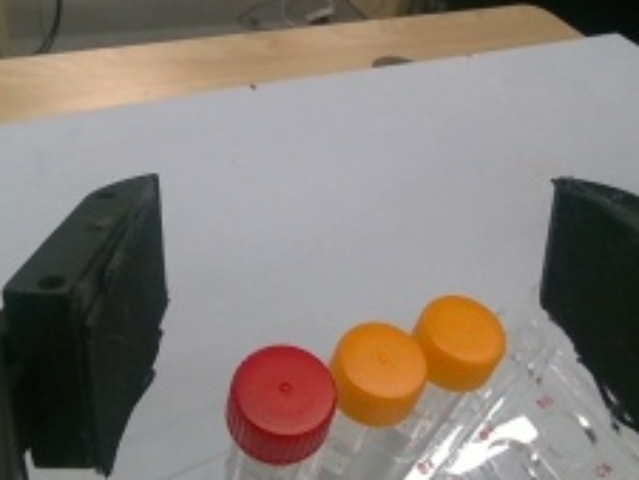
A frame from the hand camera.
Looking at the red cap at (282, 387), how wide is it? Tell me briefly.

The red cap at (282, 387): about 2.0 centimetres.

To pick up the orange cap at (379, 362), how wide is it across? Tell me briefly.

Best guess: 1.9 centimetres.

camera to the orange cap at (379, 362) distance pls
Tell me briefly.

13.5 centimetres.

